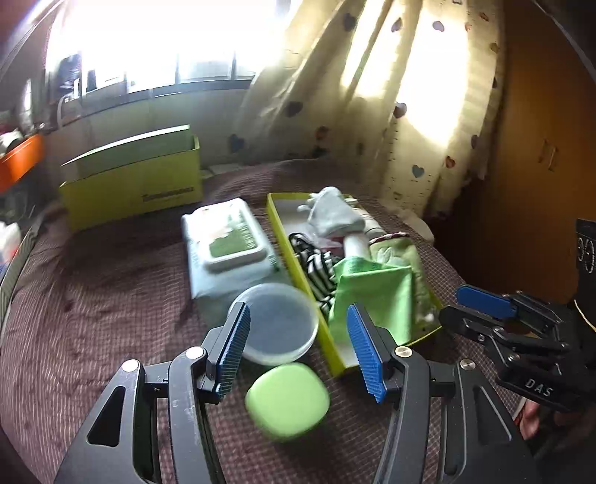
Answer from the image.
> Estimate the camera's range to the spot at 351,389. Give it in mm. Reply in plain English.
That's 182mm.
> Which is nearer in depth, the spot at 422,93 or the spot at 276,343? Reply in plain English.
Should be the spot at 276,343.
> Estimate depth: the spot at 224,292. Give it in mm. Reply in plain English.
That's 189mm.
> Need depth of the spot at 298,241 from the camera. Give it in mm. Reply in plain English.
About 287mm from the camera.
> Tell me how far into the scene the spot at 488,276 sits, measured from the camera. Give it in mm. Reply in plain English.
Roughly 726mm.
> camera to the spot at 336,130 distance pls
Give it in mm. Reply in plain English.
Somewhere near 575mm.
> What is the true 3D distance from the spot at 224,292 to the spot at 422,93 in mm? Reply in plain English.
831mm or so.
